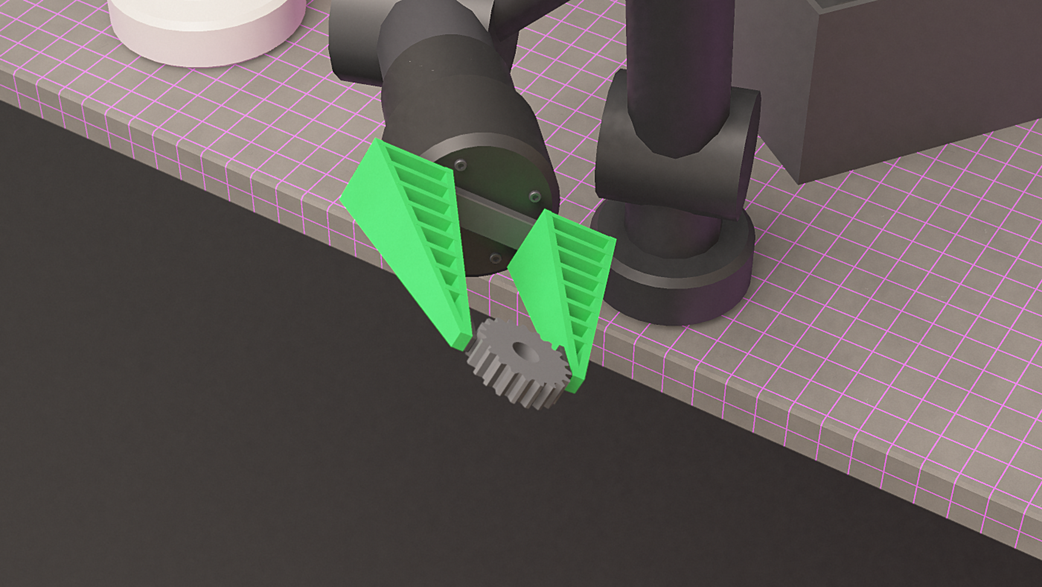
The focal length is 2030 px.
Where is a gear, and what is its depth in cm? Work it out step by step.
Position in the image: (519, 363)
Edge pixels: (477, 336), (562, 393)
Apparent span = √((562 - 477)² + (393 - 336)²) = 102 px
Real span ≈ 3.6 cm
Depth = focal length × real span / apparent span = 2030 × 3.6 / 102 = 71.6 cm
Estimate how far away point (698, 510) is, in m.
2.122
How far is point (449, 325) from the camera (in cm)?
71.4
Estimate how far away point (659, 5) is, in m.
0.933
